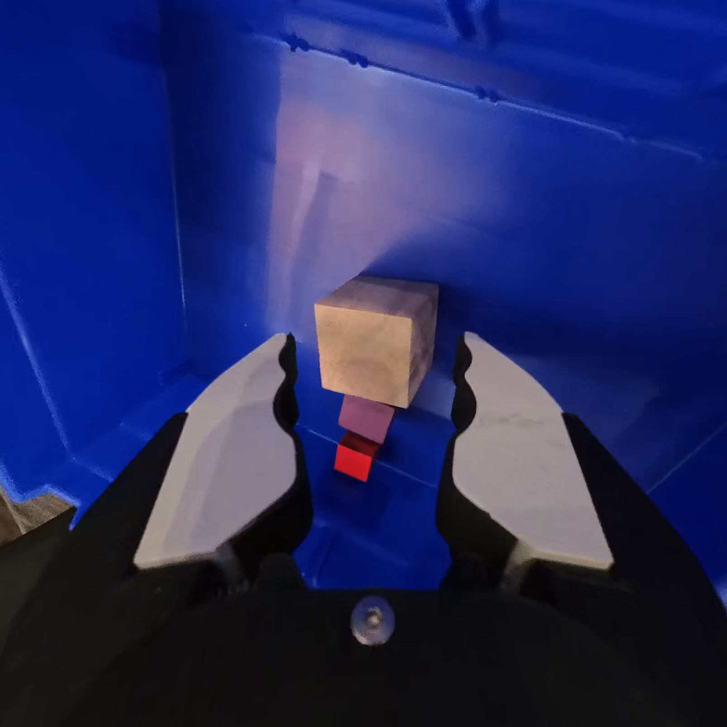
The point at <146, 418> vs the blue bin at <83, 167>: how much deeper into the scene is the first? 7.5 centimetres
The point at <412, 574> vs the point at <68, 708>: how much deeper into the scene is the first? 13.4 centimetres
The point at <132, 251> vs the point at <541, 687>: how much deeper into the scene is the first? 13.6 centimetres
The point at <89, 316> vs the point at <178, 490>: how much deeper into the scene is the first? 10.1 centimetres
Find the distance between the blue bin at <83, 167> and the point at <68, 708>. 16.9 centimetres
What is the true 3D distance from the point at <146, 418> to the point at <178, 490>? 17.5 centimetres
Let me check the distance from the point at <132, 251> to the point at <541, 687>. 20.9 centimetres
